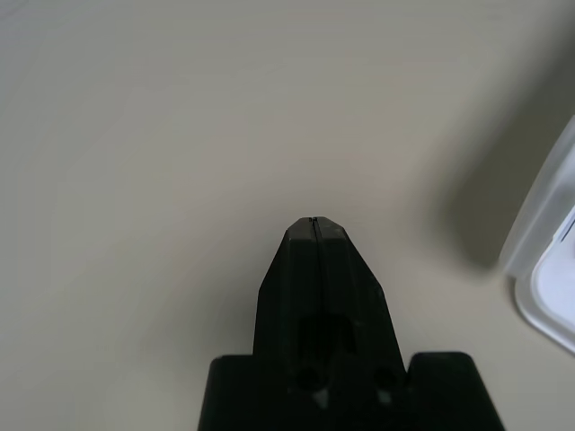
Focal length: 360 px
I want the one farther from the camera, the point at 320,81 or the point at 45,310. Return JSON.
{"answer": "point at 320,81"}
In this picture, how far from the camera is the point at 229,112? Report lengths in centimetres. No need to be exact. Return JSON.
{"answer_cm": 22}
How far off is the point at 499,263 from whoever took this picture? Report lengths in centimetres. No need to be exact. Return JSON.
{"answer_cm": 16}
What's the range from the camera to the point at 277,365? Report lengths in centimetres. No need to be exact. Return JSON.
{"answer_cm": 6}
